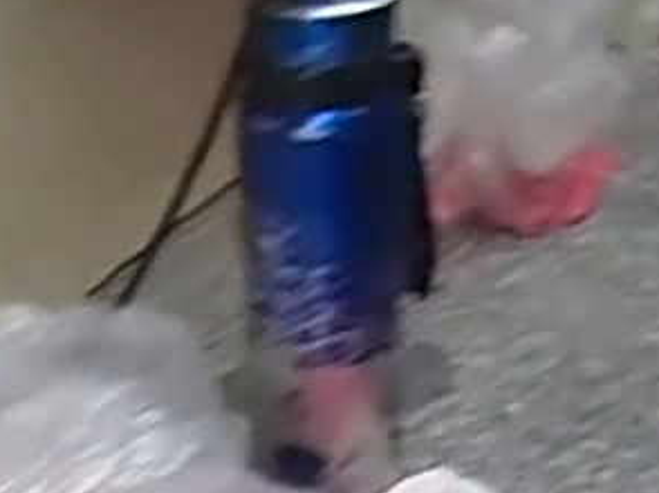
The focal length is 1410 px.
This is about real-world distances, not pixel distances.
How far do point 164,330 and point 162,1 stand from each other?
0.35m

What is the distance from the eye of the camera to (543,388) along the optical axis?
822 mm

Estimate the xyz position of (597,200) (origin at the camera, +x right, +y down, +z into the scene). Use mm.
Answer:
(194, -33, 1014)

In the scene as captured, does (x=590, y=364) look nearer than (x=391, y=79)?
No

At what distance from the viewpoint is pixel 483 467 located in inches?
30.02

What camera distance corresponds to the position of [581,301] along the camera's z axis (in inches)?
35.77

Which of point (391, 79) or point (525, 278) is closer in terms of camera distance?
point (391, 79)

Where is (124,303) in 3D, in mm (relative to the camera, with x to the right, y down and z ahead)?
(-101, 28, 703)

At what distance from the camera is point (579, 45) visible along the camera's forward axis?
3.166 ft

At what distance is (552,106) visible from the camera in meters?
0.96

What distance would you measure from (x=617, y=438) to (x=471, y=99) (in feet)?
0.88

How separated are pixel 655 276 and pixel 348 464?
324 millimetres

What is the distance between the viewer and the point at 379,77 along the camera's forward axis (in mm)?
647

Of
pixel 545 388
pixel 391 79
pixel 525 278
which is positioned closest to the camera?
pixel 391 79

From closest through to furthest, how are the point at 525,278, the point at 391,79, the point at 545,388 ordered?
1. the point at 391,79
2. the point at 545,388
3. the point at 525,278

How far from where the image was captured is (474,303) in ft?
3.02

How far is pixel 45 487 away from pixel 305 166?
0.20 m

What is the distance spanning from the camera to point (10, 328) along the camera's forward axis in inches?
25.50

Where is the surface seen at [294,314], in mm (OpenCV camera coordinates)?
(-16, 32, 666)

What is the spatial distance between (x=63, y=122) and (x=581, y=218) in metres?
0.36

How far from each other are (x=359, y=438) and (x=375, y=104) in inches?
6.74

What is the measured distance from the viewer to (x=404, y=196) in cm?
67.5
